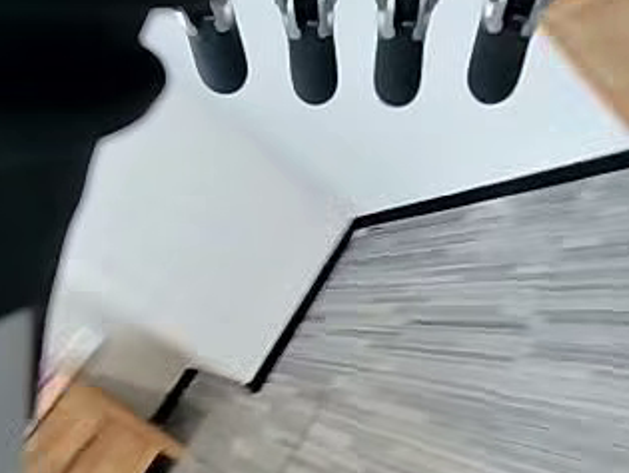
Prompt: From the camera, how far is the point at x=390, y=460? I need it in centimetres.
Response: 109.1 centimetres

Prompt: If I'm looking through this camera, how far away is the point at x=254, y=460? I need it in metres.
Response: 1.462 metres

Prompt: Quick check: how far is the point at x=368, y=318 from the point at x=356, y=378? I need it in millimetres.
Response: 169 millimetres

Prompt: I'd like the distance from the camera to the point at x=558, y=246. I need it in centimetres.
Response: 109.9 centimetres

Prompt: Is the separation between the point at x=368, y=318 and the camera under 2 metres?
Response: Yes

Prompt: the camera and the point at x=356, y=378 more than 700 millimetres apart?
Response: Yes

